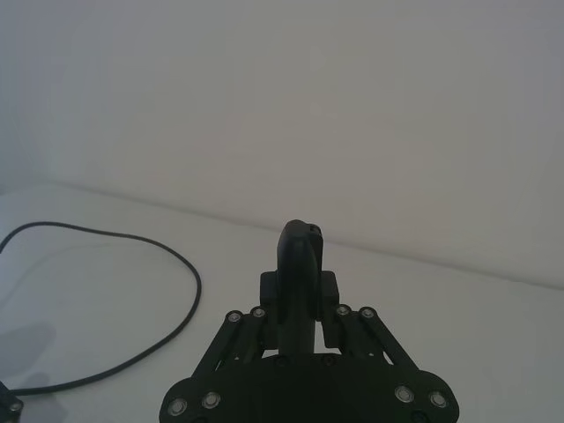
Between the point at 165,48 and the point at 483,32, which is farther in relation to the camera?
the point at 165,48

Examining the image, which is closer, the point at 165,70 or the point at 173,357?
the point at 173,357

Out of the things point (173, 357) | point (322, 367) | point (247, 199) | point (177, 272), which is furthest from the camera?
point (247, 199)

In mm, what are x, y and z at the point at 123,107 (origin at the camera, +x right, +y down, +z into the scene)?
(-228, -149, 490)

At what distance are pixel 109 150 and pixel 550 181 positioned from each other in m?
0.589

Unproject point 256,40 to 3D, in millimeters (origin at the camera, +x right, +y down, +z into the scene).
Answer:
(-32, -197, 396)

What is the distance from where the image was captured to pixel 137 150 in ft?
1.711

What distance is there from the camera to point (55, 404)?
0.261 m

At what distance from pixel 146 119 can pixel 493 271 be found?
513 millimetres

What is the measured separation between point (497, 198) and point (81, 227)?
1.696 ft

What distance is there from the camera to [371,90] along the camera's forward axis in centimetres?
38.5

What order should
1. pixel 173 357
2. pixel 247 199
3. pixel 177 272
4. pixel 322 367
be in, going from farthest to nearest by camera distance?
pixel 247 199 > pixel 177 272 > pixel 173 357 > pixel 322 367

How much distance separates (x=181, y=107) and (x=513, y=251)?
463 millimetres

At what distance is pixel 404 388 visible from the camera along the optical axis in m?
0.101

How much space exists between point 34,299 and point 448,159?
0.470 meters

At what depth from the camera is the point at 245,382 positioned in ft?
0.343

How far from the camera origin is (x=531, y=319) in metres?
0.356

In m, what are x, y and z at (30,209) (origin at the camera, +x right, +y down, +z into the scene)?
(-0.381, -0.003, 0.516)

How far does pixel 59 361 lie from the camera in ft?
0.953

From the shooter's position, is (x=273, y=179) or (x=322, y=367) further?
(x=273, y=179)

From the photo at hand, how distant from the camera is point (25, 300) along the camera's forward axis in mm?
349

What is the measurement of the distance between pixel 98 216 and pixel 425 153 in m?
0.442

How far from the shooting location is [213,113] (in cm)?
45.6
